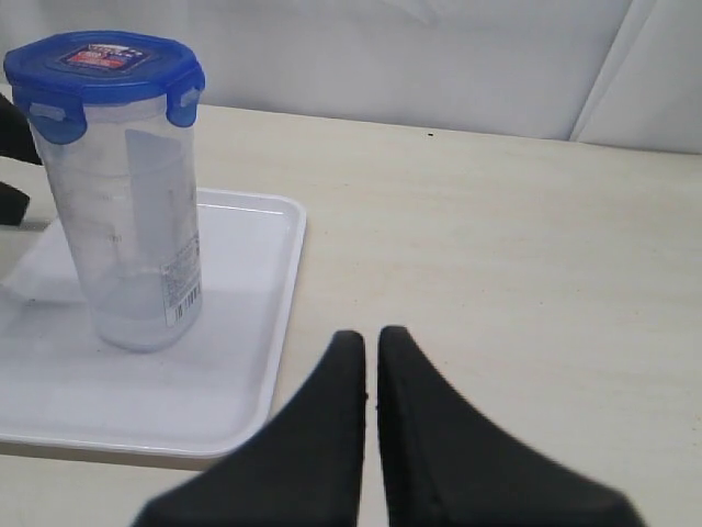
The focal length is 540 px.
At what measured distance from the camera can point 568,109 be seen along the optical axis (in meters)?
0.658

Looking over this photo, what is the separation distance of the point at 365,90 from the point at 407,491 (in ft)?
2.039

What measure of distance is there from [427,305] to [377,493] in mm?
154

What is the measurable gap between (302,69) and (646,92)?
1.319 ft

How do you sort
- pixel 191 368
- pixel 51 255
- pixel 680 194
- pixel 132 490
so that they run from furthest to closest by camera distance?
pixel 680 194
pixel 51 255
pixel 191 368
pixel 132 490

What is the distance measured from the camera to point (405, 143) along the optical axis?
64.2cm

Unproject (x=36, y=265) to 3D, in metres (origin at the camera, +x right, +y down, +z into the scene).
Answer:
(-0.228, 0.015, 0.398)

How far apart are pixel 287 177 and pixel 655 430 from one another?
373 millimetres

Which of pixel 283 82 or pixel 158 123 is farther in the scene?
pixel 283 82

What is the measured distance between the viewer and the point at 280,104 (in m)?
0.668

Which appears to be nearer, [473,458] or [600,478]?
[473,458]

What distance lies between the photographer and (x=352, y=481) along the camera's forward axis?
61mm

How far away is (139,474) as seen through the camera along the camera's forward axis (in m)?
0.288

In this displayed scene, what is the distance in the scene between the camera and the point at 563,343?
399 millimetres

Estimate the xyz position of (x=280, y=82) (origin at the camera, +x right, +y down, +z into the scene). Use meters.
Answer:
(-0.084, -0.193, 0.649)

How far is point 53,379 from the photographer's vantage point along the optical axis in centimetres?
32.6

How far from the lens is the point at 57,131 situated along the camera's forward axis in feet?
0.788
